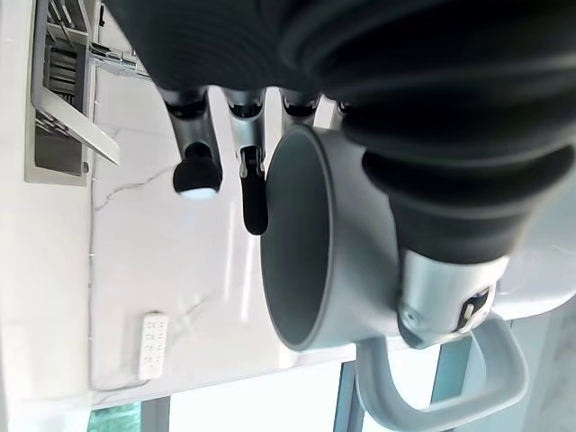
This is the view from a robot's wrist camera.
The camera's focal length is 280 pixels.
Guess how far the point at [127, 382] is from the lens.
85.3cm
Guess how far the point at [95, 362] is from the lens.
80.4cm
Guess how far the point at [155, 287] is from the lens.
84.5cm
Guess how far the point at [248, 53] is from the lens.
6.8cm
